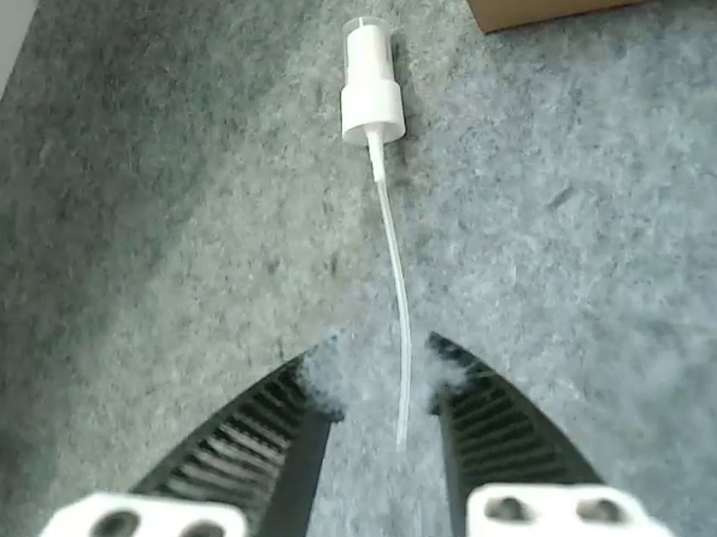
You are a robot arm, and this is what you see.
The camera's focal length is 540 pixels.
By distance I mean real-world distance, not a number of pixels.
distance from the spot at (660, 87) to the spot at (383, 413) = 14.6 centimetres
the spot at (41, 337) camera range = 27.8 centimetres
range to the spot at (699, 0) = 16.9 centimetres
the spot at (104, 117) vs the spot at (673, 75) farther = The spot at (104, 117)
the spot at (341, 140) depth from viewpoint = 21.6 centimetres
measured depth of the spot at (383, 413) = 20.7 centimetres
